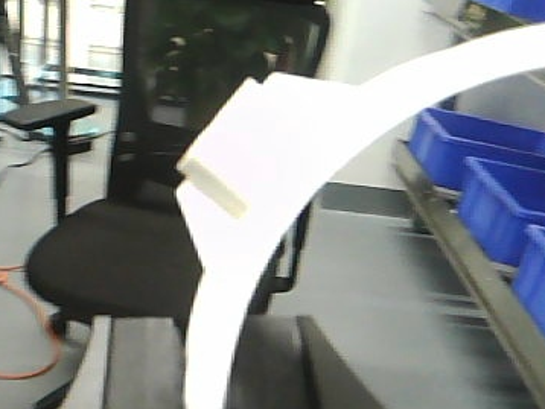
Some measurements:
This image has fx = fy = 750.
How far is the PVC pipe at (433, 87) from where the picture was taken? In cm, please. 10.0 cm, roughly.
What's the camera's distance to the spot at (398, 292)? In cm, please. 244.9 cm, roughly.
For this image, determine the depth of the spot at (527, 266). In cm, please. Depth: 174.3 cm.
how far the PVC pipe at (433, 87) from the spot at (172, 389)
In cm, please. It's about 5.1 cm.
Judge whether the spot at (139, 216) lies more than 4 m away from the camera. no
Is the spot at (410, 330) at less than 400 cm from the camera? yes
